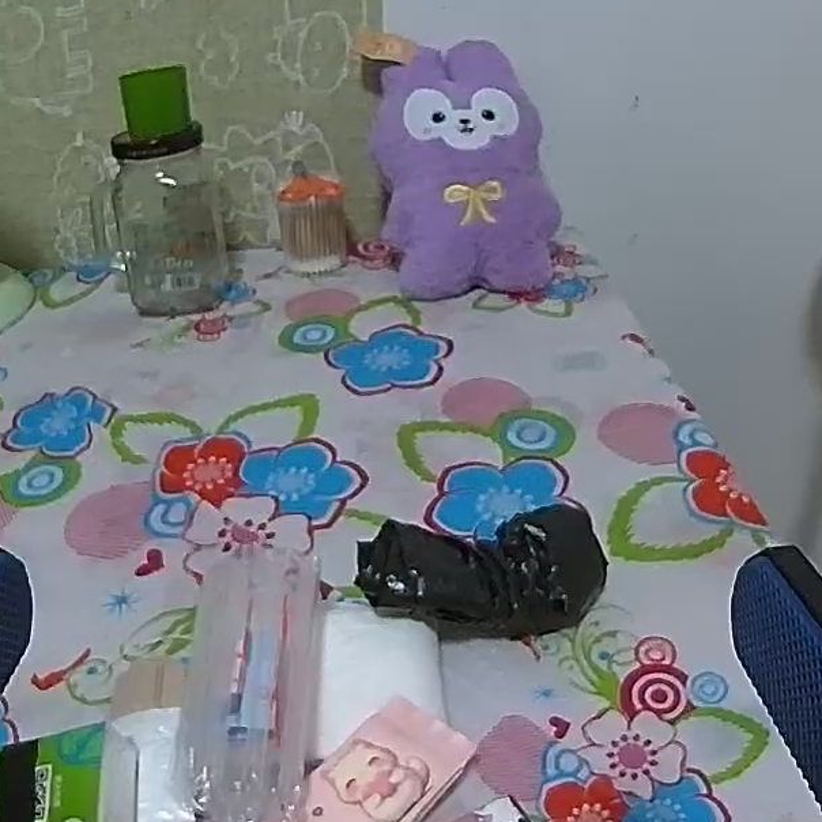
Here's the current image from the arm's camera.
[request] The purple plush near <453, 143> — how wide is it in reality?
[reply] about 12.1 centimetres
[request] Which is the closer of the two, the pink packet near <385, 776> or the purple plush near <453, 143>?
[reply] the pink packet
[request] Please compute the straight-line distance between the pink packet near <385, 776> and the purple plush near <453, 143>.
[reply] about 47.8 centimetres
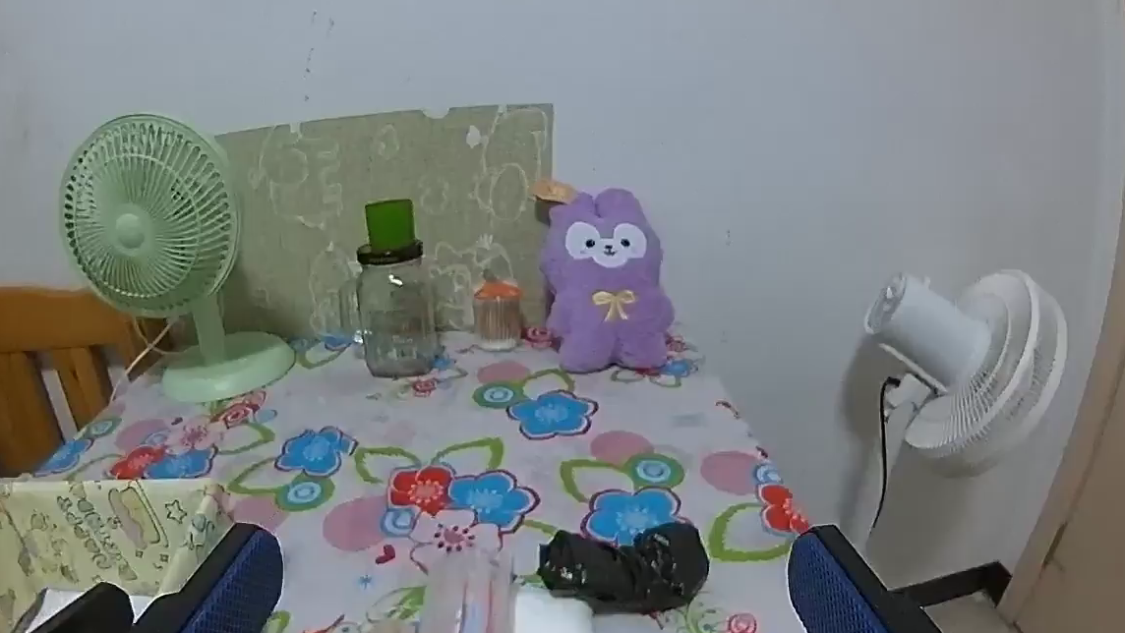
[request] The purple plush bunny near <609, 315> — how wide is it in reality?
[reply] about 11.9 centimetres
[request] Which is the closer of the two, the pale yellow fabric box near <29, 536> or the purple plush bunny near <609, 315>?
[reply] the pale yellow fabric box
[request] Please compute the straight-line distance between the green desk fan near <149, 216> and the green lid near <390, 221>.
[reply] about 25.0 centimetres
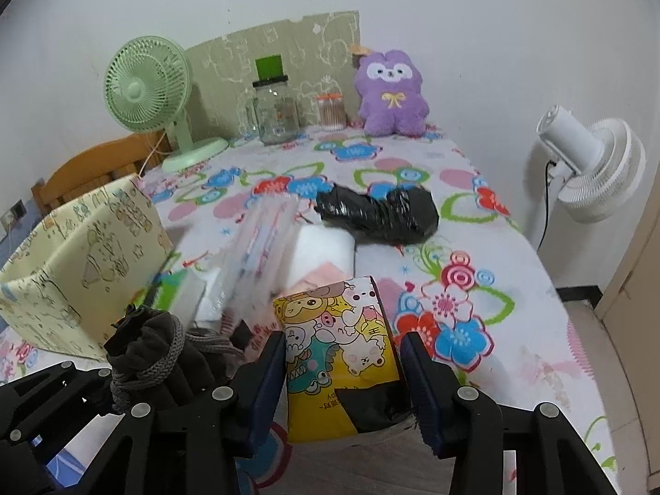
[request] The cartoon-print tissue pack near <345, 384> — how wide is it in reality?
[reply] about 4.3 centimetres
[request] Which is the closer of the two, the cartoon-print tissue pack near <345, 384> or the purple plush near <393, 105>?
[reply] the cartoon-print tissue pack
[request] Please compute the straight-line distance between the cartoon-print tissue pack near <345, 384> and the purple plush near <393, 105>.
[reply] about 50.9 centimetres
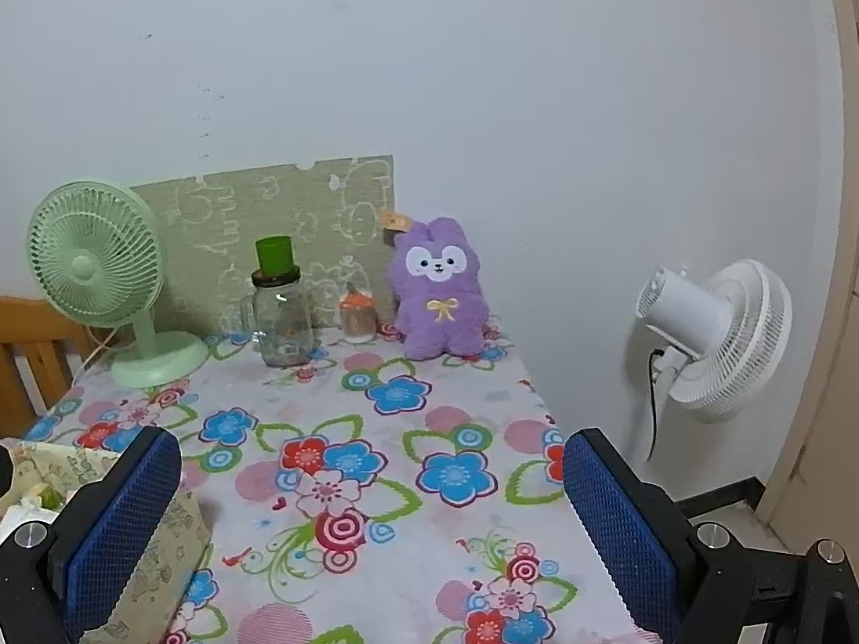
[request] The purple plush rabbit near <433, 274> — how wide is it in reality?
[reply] about 12.4 centimetres
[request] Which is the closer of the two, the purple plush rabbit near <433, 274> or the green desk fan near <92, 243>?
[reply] the green desk fan
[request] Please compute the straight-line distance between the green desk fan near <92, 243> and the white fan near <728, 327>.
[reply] about 94.8 centimetres
